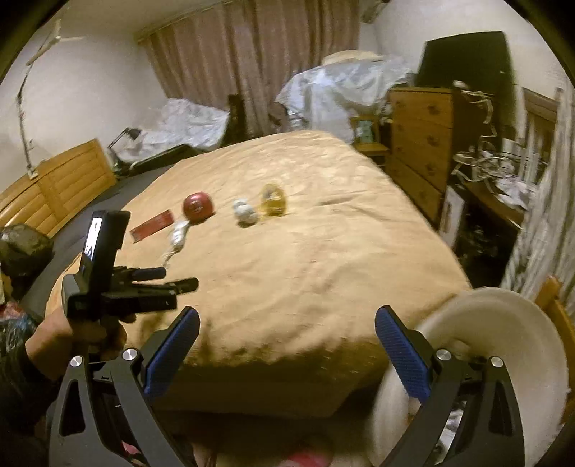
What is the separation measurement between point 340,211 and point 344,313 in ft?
0.75

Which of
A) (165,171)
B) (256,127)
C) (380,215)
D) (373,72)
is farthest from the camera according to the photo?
(256,127)

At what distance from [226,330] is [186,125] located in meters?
2.41

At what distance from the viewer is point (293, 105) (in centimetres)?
194.8

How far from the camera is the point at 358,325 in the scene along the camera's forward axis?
0.24 metres

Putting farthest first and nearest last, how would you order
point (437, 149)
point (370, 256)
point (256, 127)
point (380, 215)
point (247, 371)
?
point (256, 127) → point (437, 149) → point (380, 215) → point (370, 256) → point (247, 371)

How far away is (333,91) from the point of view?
1.58 metres

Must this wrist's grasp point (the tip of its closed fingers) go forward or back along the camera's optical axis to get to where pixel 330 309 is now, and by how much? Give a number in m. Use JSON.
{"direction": "forward", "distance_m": 0.133}

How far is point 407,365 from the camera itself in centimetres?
7.2

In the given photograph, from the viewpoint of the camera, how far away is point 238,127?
7.325 ft

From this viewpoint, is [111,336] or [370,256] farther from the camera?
[370,256]

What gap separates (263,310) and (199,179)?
2.460 ft

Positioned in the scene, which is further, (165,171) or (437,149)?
(165,171)

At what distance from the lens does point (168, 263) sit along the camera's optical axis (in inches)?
15.37

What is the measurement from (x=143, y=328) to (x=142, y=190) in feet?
3.43

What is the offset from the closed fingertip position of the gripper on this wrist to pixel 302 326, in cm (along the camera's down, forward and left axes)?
(6.4, 12.5, -1.7)

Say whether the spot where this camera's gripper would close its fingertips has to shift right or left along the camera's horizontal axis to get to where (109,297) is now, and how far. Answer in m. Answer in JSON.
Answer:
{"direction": "left", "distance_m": 0.166}

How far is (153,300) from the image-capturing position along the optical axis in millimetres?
184

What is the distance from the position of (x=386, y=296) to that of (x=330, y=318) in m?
0.08

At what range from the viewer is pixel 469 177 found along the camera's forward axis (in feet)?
2.37

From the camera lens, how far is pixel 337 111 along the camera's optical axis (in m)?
1.68

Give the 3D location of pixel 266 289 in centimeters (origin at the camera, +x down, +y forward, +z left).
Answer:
(6.4, 30.1, 2.9)

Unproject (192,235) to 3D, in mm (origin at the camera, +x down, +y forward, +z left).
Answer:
(-19, 461, 211)

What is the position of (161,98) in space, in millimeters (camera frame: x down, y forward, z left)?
(-1914, 2083, 1658)

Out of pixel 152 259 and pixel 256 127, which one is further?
pixel 256 127

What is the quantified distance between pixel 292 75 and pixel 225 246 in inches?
100.66

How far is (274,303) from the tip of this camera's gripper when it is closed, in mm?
157
